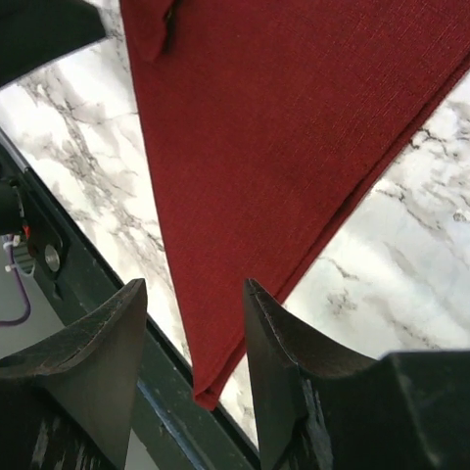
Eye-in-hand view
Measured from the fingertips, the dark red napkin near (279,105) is 4.5 in away.
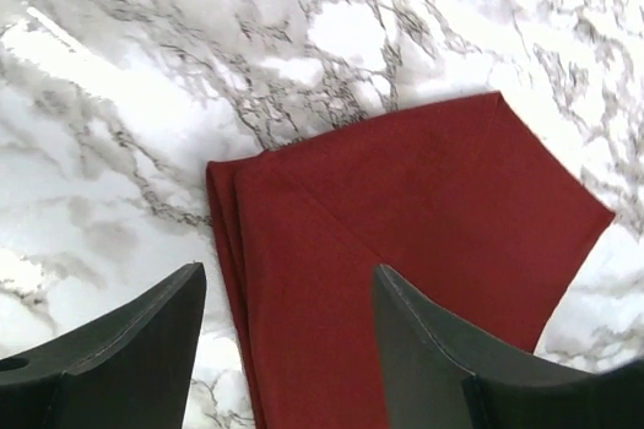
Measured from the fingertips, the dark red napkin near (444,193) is 9.1 in away.
